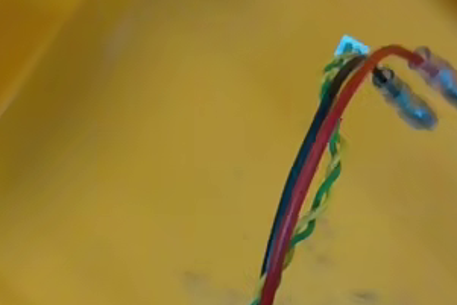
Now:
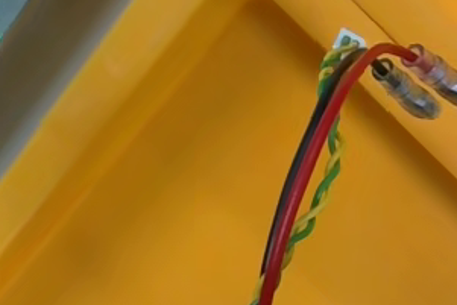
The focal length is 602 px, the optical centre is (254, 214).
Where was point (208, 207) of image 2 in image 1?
[196, 56]
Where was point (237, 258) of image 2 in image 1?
[230, 120]
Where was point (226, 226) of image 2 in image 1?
[217, 80]
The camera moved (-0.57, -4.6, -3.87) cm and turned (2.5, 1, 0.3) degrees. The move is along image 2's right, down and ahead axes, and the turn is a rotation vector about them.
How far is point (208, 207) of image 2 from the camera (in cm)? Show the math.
Same point in image 1: (196, 56)
Lens distortion: small
With the camera's turn undone = (196, 56) rotated by (-2.5, -1, -0.3) degrees = (185, 84)
Shift in y = 84 - 207 = -123 px
Pixels from centre = 84 - 214 = -130 px
Depth = (focal length · move down - pixels from centre · move ahead) / shift = (602 · (-4.6) - (-130) · (-3.87)) / (-123) = (-2769.2 - 503.1) / (-123) = -3272.3 / (-123) = 26.6 cm
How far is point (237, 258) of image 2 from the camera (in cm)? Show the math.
Same point in image 1: (230, 120)
Lens distortion: small
With the camera's turn undone = (230, 120) rotated by (-2.5, -1, -0.3) degrees = (219, 147)
Shift in y = 147 - 258 = -111 px
Pixels from centre = 147 - 214 = -67 px
Depth = (focal length · move down - pixels from centre · move ahead) / shift = (602 · (-4.6) - (-67) · (-3.87)) / (-111) = (-2769.2 - 259.29) / (-111) = -3028.49 / (-111) = 27.3 cm
